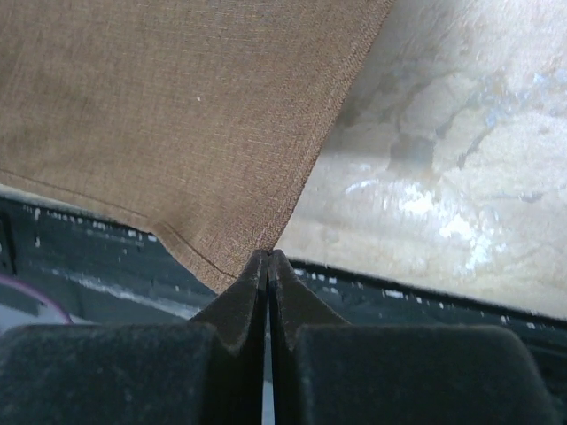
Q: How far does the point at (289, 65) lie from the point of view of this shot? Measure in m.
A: Looking through the camera, the point at (289, 65) is about 0.218 m away.
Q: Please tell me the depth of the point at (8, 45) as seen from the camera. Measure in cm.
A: The distance between the lens and the point at (8, 45) is 27.6 cm.
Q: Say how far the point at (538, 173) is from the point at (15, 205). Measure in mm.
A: The distance from the point at (538, 173) to the point at (15, 205) is 424 mm.
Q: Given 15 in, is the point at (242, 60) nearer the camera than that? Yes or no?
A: yes
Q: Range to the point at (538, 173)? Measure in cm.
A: The camera is separated from the point at (538, 173) by 21.2 cm.
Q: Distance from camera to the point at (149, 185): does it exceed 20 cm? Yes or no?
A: yes
